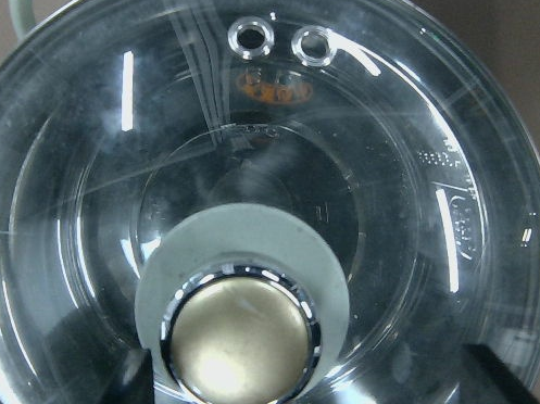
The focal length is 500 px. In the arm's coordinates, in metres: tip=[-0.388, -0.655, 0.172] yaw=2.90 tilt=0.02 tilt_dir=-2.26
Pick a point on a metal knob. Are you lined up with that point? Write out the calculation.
Metal knob: pixel (242, 339)
Spot straight below the gripper: (302, 360)
Error right in the image ≈ -0.017 m
Error up in the image ≈ 0.016 m
Image right, in the arm's axes = (cos(yaw), sin(yaw)) = (cos(2.90), sin(2.90)) = (-0.971, 0.239)
Image up, in the arm's axes = (-sin(yaw), cos(yaw)) = (-0.239, -0.971)
Move = error right * image right + error up * image up = -0.017 * (-0.971, 0.239) + 0.016 * (-0.239, -0.971) = (0.013, -0.020) m
Goal = tip + move = (-0.388, -0.655) + (0.013, -0.020) = (-0.375, -0.675) m
Length of the move = sqrt(0.013^2 + (-0.020)^2) = 0.024 m
Lined up (within 0.02 m)? 0.024 >= 0.02, so no
